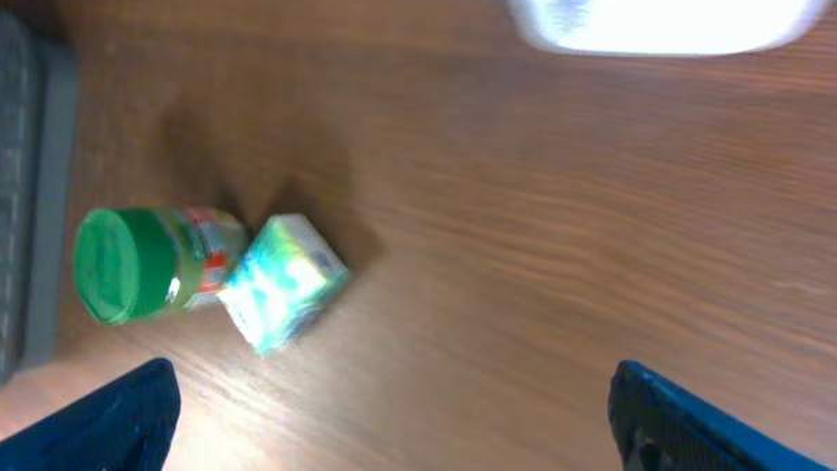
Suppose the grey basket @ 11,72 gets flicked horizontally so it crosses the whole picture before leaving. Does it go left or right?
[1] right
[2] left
1
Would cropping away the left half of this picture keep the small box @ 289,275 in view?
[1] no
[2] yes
1
